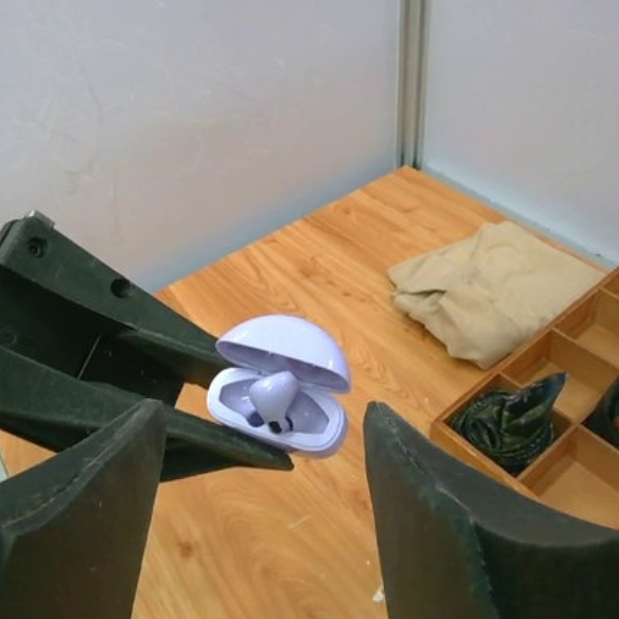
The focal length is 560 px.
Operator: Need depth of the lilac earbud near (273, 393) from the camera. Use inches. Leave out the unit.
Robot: 7.2
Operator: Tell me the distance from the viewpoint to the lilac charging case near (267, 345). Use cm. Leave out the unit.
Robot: 17.9
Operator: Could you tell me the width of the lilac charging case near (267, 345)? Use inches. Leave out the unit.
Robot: 1.6
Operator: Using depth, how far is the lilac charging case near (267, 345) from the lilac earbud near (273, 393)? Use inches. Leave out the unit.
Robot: 0.6
